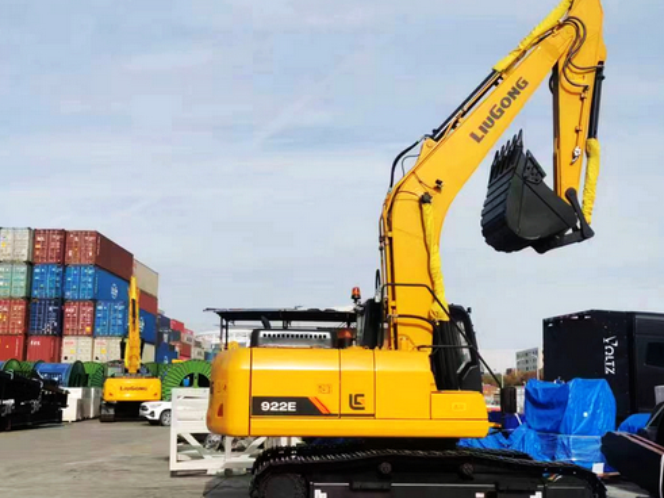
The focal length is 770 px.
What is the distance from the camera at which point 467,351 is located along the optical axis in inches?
343

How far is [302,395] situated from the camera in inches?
316

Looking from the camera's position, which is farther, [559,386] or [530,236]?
[559,386]

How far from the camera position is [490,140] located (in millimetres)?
9658

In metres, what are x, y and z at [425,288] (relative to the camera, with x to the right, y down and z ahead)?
(1.09, 0.47, 9.02)

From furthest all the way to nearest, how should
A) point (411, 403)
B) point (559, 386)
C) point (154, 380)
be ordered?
point (154, 380)
point (559, 386)
point (411, 403)

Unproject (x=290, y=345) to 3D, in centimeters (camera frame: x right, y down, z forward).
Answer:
(-49, 112, 893)

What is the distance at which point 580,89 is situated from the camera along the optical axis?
1005 centimetres

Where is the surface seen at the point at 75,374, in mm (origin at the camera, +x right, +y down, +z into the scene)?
(-11243, 5477, 33724)

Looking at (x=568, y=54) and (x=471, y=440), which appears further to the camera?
(x=471, y=440)

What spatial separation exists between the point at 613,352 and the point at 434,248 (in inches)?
378

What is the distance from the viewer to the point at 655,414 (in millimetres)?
9258

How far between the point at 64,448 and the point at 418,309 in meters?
12.0

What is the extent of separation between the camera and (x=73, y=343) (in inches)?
1717

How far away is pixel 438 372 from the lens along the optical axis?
28.3 ft

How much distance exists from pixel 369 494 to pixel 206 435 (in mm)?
7690

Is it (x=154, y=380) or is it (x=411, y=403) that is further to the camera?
(x=154, y=380)

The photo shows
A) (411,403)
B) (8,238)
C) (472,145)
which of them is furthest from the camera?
(8,238)

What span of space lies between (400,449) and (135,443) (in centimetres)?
1253

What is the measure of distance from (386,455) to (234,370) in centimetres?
181

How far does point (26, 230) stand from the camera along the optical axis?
44.7 meters

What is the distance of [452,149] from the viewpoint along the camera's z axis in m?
9.52

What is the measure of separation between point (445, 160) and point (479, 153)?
471 mm
